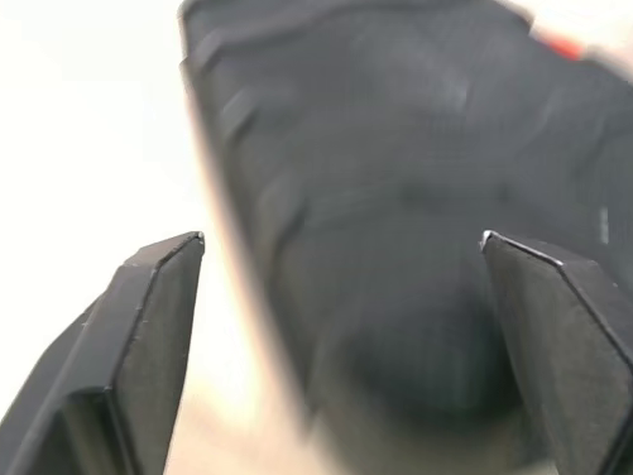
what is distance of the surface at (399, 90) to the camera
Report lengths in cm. 17.5 cm
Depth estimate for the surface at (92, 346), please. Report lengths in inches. 2.5 in
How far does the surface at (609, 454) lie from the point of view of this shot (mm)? 66 mm
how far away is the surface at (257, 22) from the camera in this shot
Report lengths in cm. 21.6 cm
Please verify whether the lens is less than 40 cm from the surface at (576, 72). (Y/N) Y
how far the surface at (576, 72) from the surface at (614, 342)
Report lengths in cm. 14.9 cm
